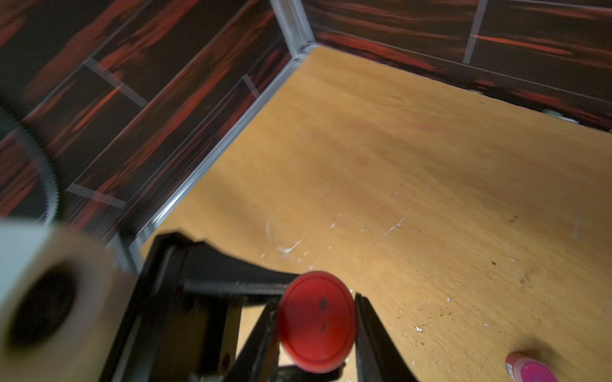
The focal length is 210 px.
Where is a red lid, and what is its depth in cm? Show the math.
Position in the image: (317, 313)
Edge pixels: (279, 322), (356, 322)
Span in the image = 356 - 279 = 77 px
Actual span ~ 3.1 cm
Distance = focal length * actual span / span in the image = 210 * 3.1 / 77 = 8.5 cm
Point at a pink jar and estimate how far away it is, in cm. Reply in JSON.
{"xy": [528, 365], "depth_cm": 22.8}
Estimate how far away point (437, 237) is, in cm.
33.0
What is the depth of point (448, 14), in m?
0.34
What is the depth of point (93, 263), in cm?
6.2
